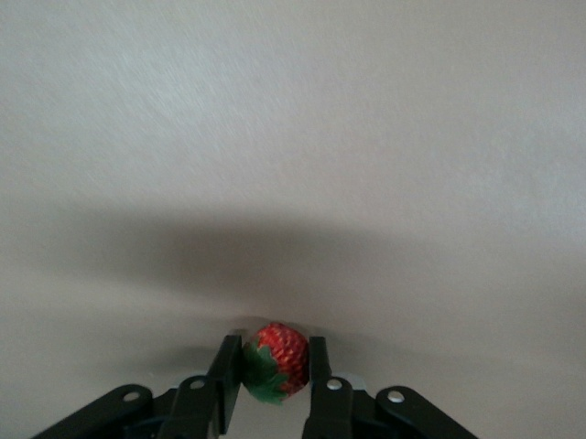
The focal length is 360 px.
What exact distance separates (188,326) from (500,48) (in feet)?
0.626

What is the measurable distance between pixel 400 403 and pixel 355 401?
0.052 feet

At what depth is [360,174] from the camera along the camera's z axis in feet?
0.523

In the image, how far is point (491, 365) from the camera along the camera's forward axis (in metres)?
0.195

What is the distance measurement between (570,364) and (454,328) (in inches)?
3.23

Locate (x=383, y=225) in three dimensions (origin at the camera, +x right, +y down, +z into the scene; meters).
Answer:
(0.041, 0.001, 0.167)

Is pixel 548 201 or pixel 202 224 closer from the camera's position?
pixel 202 224

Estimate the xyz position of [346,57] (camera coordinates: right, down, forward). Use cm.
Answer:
(2.1, -7.0, 14.9)

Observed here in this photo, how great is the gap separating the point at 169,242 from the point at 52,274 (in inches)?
1.93

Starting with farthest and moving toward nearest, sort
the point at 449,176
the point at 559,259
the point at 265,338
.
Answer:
the point at 559,259
the point at 449,176
the point at 265,338

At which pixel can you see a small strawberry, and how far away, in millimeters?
(274, 361), 136 millimeters

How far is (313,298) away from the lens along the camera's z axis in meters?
0.169

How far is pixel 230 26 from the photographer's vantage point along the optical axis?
0.453 feet

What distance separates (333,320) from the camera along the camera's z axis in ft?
0.570

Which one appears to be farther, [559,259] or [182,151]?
[559,259]

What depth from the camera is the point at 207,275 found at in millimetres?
157

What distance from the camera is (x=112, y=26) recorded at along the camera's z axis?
0.429ft

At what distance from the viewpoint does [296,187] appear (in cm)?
15.5
